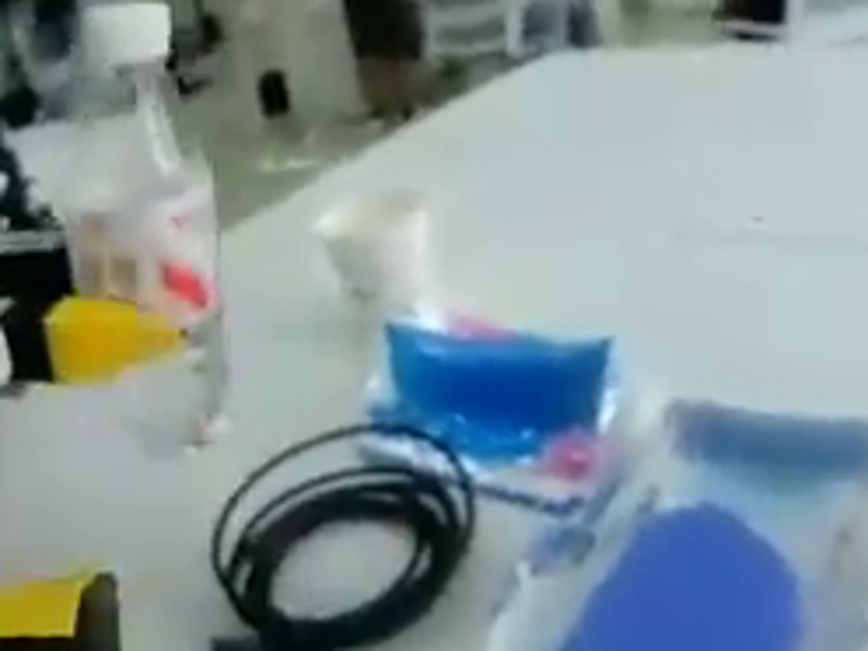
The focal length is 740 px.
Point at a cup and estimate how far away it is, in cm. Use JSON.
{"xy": [376, 236], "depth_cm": 41.6}
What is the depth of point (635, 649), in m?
0.222
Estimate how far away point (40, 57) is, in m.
4.367
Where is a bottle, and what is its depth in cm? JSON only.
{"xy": [134, 211], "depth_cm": 22.7}
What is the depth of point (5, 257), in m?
0.258
